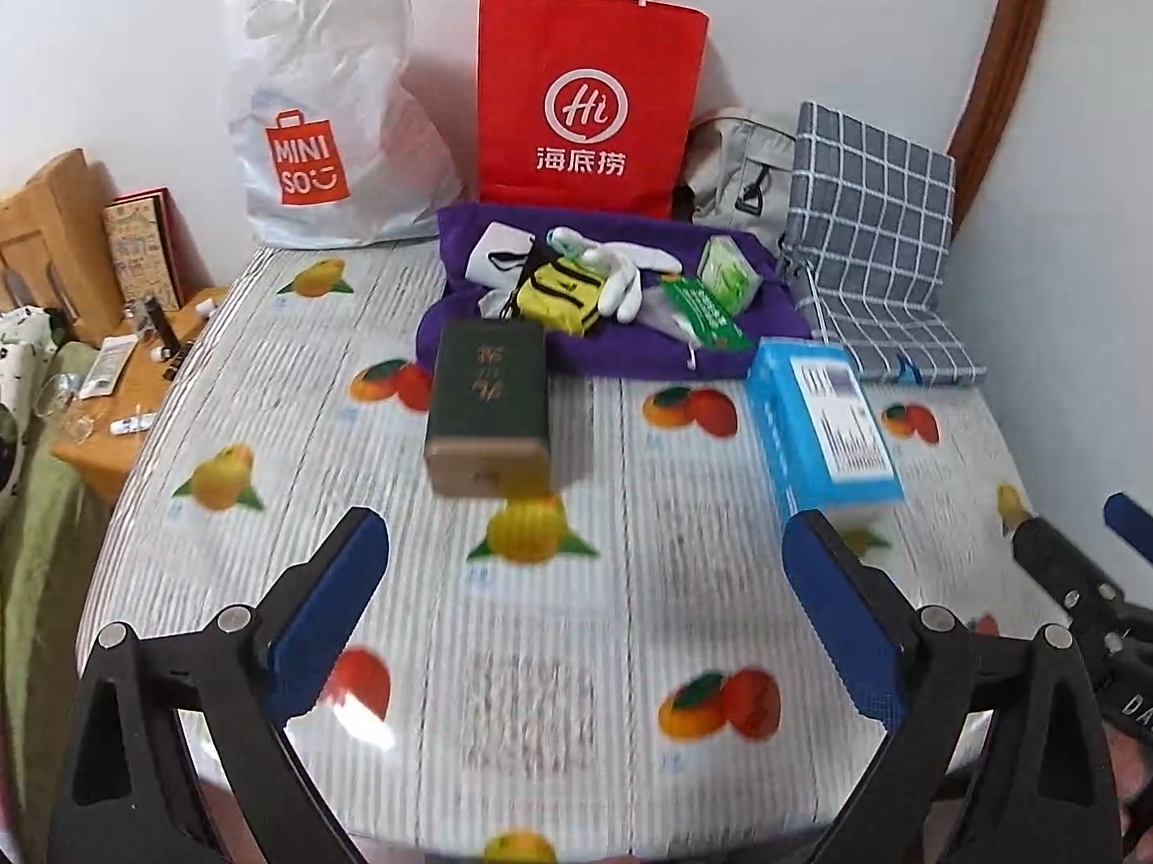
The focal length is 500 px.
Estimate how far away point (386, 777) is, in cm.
20.0
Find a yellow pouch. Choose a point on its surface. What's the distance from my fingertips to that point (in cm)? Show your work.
Where the fingertips would meet: at (584, 504), depth ≈ 13.1 cm
Yellow pouch: at (559, 296), depth ≈ 43.3 cm
Ahead = object depth - fingertip depth = 43.3 - 13.1 = 30.2 cm
Right of the fingertips ≈ -2.2 cm
Down from the fingertips ≈ -10.3 cm
Total distance = sqrt(ahead^2 + right^2 + down^2) = sqrt(30.2^2 + (-2.2)^2 + (-10.3)^2) = 32.0 cm
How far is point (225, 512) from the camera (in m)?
0.29
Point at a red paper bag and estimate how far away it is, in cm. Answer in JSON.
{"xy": [586, 83], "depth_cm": 44.2}
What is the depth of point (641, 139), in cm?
49.1
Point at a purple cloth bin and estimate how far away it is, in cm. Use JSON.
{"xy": [618, 350], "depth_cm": 40.3}
